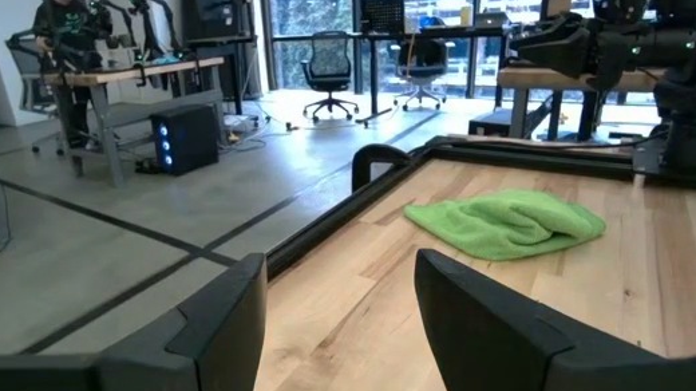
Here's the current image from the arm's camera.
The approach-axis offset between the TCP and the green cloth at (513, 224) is 32.4 centimetres.
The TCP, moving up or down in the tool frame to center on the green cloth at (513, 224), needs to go 13.1 centimetres down.
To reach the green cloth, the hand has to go right.
